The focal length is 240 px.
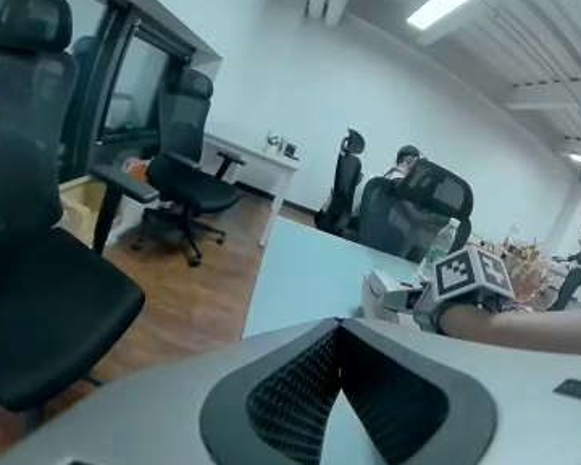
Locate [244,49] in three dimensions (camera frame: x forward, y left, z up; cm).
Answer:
(222.8, 58.2, 194.2)

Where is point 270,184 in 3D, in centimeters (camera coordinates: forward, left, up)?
(310.9, 26.8, 60.3)

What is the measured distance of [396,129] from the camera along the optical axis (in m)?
2.706

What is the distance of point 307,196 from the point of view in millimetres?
3054

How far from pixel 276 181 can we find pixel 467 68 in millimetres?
3108

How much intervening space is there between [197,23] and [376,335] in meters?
1.998

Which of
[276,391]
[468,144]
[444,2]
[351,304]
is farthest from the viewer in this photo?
[468,144]

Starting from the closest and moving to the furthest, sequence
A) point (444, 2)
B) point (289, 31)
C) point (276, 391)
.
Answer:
point (276, 391)
point (444, 2)
point (289, 31)

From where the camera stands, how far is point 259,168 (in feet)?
9.953

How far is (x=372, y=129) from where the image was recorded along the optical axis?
2.733 m

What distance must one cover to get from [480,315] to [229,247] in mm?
1810

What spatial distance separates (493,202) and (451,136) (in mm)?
1301

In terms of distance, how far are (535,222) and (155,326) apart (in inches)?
203.10

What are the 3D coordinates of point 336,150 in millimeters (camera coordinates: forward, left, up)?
(2849, -549, 1006)

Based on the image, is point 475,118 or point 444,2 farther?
point 475,118

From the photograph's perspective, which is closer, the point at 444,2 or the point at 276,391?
the point at 276,391

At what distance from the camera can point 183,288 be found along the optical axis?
4.442 ft

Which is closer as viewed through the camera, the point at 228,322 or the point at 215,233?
the point at 228,322

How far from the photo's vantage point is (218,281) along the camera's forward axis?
152.0cm

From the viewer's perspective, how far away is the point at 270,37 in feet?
7.637

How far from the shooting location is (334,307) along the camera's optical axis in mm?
486

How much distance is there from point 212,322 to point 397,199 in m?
1.057

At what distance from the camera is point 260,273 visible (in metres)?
0.504
